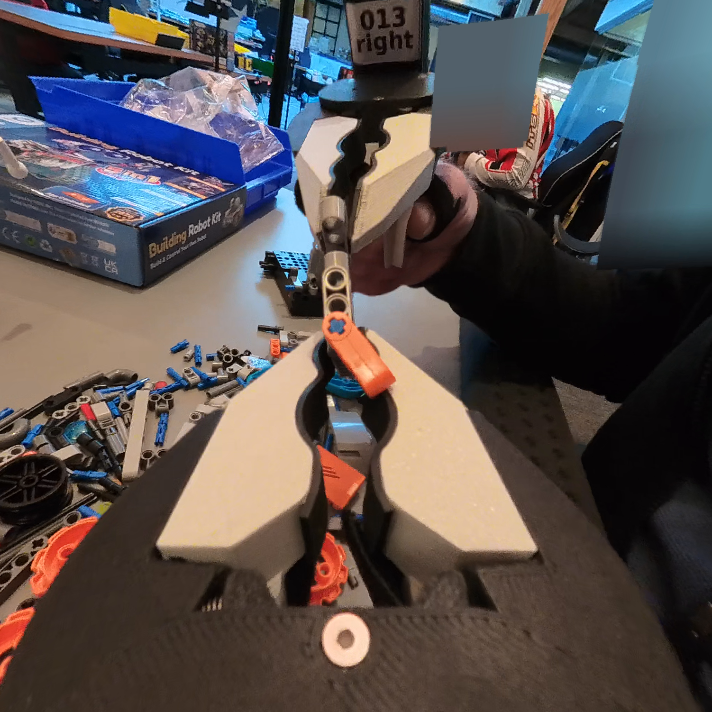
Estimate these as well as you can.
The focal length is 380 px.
**Looking at this photo, what's the depth of the spot at pixel [650, 283] (meters)?**
Somewhere near 0.335 metres.

**Can you see whether the spot at pixel [208, 458] or the spot at pixel [202, 15] is farther from the camera?**
I think the spot at pixel [202, 15].

**Is the separation between the spot at pixel [175, 336] and the camera under 0.7 metres?**
Yes.

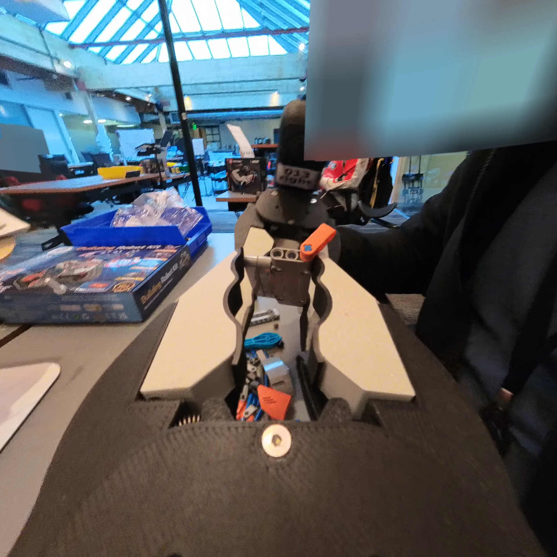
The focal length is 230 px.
**Looking at this photo, what's the depth of the spot at pixel [231, 325] (meters)?**
Somewhere near 0.083 metres.

**Can you see whether the spot at pixel [306, 250] or the spot at pixel [192, 391] is farther from the camera?**
I think the spot at pixel [306, 250].

**Is the separation between the spot at pixel [261, 231] and the camera under 0.09 metres?**
No.

